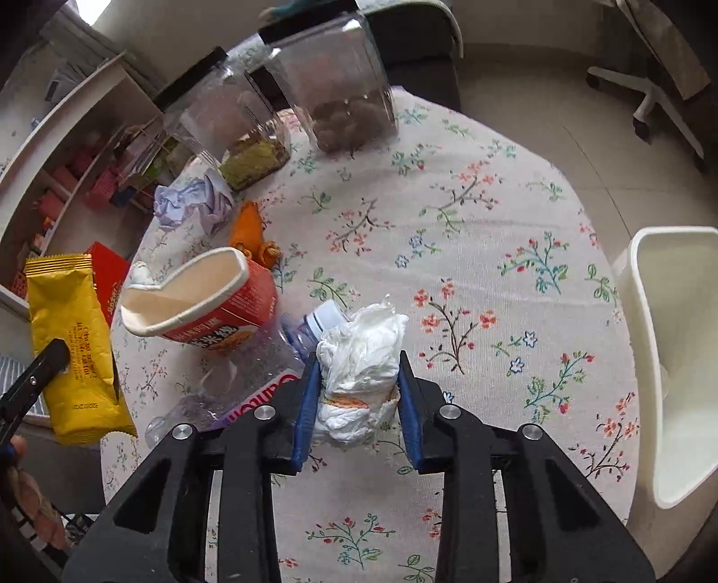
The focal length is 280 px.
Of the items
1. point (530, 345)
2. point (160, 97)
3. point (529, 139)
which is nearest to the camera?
point (530, 345)

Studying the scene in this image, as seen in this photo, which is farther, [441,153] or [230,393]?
[441,153]

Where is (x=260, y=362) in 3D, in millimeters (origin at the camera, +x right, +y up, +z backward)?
(-74, -51, -193)

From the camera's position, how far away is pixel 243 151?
0.840ft

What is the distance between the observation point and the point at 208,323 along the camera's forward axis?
0.14m

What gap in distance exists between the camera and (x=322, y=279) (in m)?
0.20

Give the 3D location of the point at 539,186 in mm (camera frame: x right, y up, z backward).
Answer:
(143, 85, -176)

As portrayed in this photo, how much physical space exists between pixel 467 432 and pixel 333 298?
0.14 meters

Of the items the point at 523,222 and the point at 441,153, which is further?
the point at 441,153

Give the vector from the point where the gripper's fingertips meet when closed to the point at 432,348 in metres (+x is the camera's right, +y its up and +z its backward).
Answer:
(0.042, 0.004, -0.031)

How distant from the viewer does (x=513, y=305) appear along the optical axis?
0.15 m

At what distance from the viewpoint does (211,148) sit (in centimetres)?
24.0

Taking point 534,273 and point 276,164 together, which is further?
point 276,164

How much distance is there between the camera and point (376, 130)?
0.793 ft

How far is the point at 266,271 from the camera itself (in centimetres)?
17.9

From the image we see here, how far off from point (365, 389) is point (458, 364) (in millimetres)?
79

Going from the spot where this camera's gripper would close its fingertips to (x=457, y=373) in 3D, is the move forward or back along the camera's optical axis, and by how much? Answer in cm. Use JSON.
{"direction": "forward", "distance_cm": 1.9}

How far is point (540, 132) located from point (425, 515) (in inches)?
31.09

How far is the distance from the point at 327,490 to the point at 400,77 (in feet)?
1.99

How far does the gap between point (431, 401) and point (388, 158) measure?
0.22 meters

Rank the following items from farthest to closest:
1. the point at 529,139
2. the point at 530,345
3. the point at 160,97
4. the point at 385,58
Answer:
the point at 529,139 → the point at 385,58 → the point at 160,97 → the point at 530,345

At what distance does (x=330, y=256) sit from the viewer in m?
0.21

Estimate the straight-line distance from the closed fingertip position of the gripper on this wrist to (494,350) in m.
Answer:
0.08

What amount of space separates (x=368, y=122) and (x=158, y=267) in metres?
0.32

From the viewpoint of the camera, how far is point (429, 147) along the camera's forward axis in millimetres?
227

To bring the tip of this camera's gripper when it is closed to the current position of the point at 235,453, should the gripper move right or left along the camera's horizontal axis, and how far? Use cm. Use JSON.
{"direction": "left", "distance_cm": 3.3}

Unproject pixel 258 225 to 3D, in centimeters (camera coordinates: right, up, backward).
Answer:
(-9.3, 6.2, -23.8)
